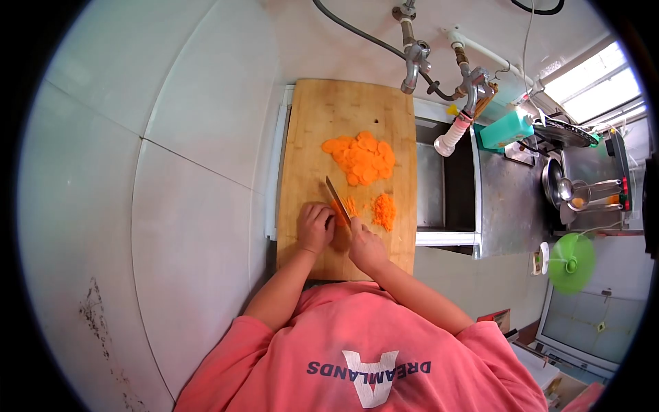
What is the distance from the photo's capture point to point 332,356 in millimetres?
201

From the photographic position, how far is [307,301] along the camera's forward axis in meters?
0.415

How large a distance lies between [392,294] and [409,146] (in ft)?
1.317

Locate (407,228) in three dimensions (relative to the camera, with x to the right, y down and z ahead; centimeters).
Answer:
(17.9, 5.9, 53.9)

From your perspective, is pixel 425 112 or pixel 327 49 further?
pixel 425 112

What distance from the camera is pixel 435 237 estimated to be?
57.1 cm

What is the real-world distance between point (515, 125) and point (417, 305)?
1.910 feet

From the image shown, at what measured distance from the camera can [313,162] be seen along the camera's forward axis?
535mm

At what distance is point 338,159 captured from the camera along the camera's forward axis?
525 millimetres

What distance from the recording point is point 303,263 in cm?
43.2

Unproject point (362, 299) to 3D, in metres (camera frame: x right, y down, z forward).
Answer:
(0.042, 0.169, 0.355)

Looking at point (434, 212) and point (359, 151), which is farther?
point (434, 212)

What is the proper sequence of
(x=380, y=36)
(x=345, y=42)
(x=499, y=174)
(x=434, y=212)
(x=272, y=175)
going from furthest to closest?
(x=434, y=212), (x=499, y=174), (x=272, y=175), (x=345, y=42), (x=380, y=36)

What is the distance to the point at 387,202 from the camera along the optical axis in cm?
52.9

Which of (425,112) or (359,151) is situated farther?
(425,112)

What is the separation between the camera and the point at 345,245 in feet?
1.716

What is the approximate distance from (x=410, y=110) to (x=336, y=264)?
490 millimetres

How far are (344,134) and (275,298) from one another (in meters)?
0.440

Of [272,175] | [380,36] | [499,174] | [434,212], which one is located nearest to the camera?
[380,36]

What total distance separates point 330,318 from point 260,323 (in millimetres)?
113

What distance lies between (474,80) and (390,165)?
316 mm

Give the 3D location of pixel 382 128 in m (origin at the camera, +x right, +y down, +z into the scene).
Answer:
(0.120, -0.215, 0.553)

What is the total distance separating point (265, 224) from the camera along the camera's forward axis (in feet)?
1.708
